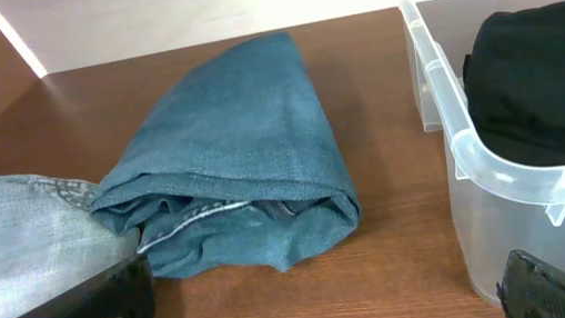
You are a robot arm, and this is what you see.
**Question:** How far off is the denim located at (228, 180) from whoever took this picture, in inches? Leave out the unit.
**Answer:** 9.8

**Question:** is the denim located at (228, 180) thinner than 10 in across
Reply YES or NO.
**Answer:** YES.

